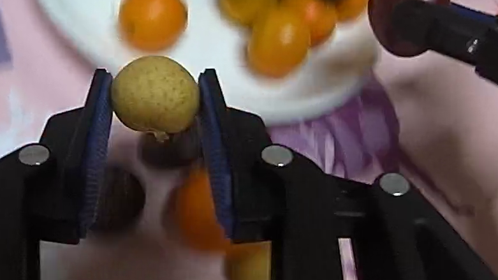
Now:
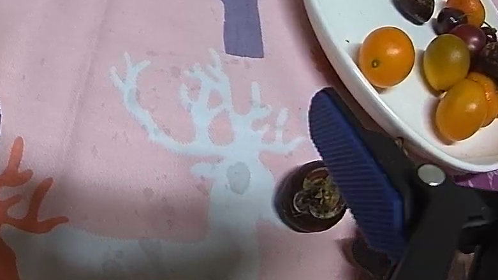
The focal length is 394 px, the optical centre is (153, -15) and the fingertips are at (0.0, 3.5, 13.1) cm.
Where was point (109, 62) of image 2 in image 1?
out of view
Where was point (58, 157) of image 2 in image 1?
out of view
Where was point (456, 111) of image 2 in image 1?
[266, 46]
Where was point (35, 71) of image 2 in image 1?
out of view
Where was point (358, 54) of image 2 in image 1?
[117, 23]
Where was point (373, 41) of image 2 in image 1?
[127, 6]
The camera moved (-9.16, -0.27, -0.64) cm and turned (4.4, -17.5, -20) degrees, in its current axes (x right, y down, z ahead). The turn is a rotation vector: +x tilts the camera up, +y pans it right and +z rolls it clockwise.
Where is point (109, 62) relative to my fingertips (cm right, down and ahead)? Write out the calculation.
Match in image 1: out of view, so can't triangulate
Depth ≈ 20.6 cm
Right of the camera = (x - centre x) * depth / focal length = (109 - 153) * 20.6 / 394 = -2.3 cm
Down from the camera = (y - centre y) * depth / focal length = (62 - (-15)) * 20.6 / 394 = 4.0 cm
From the fingertips = (right, down, depth) - fingertips = (-2.3, 4.0, 20.6) - (0.0, 3.5, 13.1) = (-2.3, 0.5, 7.5) cm
Is that point where the fingertips would close? no
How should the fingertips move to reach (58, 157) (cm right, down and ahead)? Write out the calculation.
Match in image 1: out of view, so can't triangulate
Depth ≈ 16.5 cm
Right of the camera ≈ -4.3 cm
Down from the camera ≈ 7.9 cm
From the fingertips = (right, down, depth) - fingertips = (-4.3, 7.9, 16.5) - (0.0, 3.5, 13.1) = (-4.3, 4.4, 3.4) cm
Is that point where the fingertips would close? no
